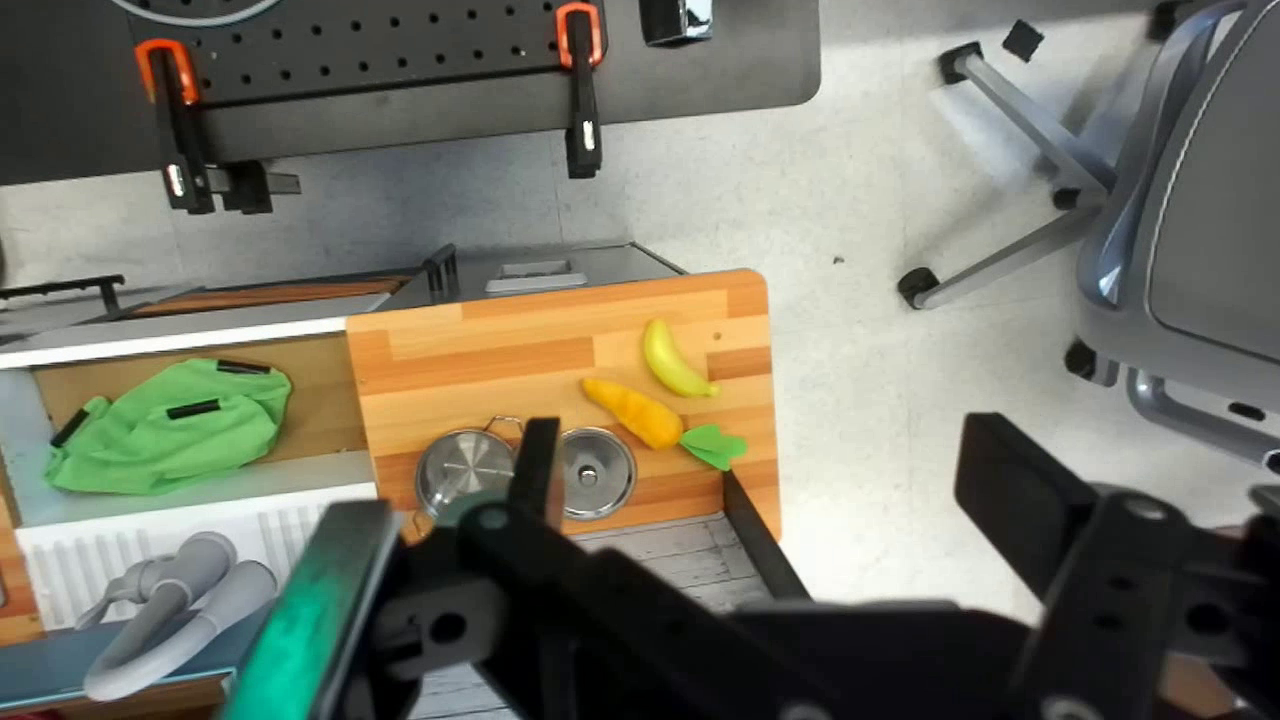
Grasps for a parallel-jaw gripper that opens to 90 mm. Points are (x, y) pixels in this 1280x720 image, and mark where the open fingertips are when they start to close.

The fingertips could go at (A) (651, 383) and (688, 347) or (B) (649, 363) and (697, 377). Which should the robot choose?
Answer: A

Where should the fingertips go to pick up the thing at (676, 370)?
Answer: [[655, 388], [692, 353]]

